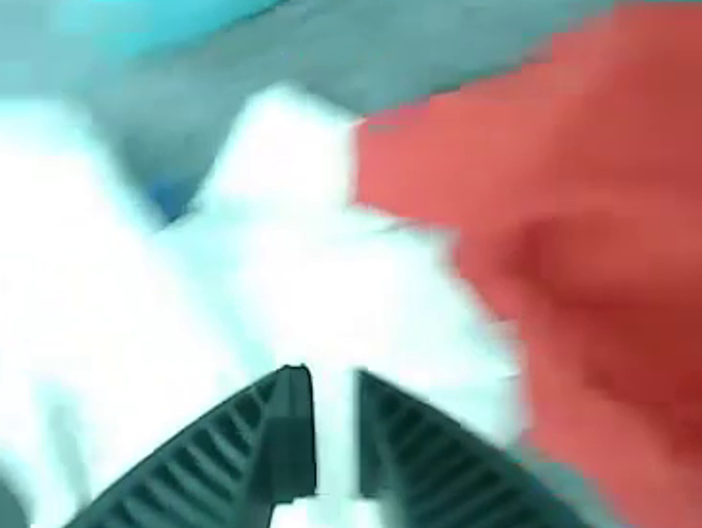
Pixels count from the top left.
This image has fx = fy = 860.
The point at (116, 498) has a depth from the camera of 10 centimeters.
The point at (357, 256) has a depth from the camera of 24 centimeters.
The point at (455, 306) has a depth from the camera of 24 centimeters.
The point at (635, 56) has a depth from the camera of 23 centimeters.
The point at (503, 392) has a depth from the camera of 24 centimeters.
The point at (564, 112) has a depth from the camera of 23 centimeters.
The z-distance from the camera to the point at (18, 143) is 26 centimeters.
